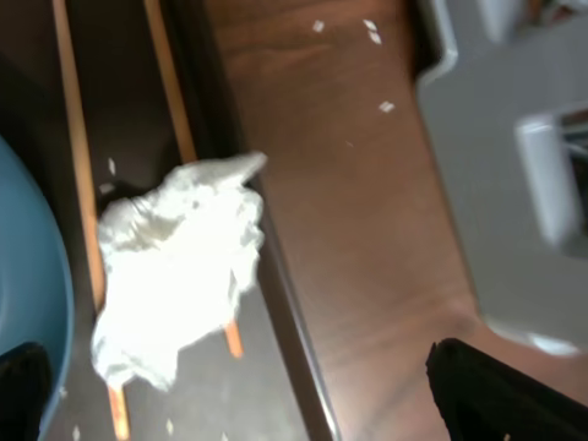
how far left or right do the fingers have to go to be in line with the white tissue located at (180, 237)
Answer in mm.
27 mm to the left to line up with the white tissue located at (180, 237).

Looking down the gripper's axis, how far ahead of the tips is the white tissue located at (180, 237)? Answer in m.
0.090 m in the pointing direction.

